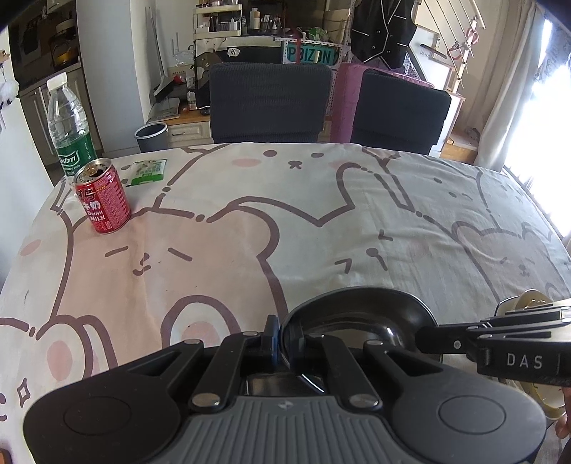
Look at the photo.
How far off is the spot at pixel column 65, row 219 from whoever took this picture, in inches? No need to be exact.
13 in from the camera.
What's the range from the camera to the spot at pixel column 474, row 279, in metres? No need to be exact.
Its depth is about 0.32 m.
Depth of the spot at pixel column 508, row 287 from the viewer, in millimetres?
About 321 mm.
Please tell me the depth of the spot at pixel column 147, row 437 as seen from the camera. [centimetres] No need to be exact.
It's roughly 4 cm from the lens.
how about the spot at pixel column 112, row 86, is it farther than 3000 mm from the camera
No
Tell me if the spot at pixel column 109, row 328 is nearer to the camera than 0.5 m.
Yes
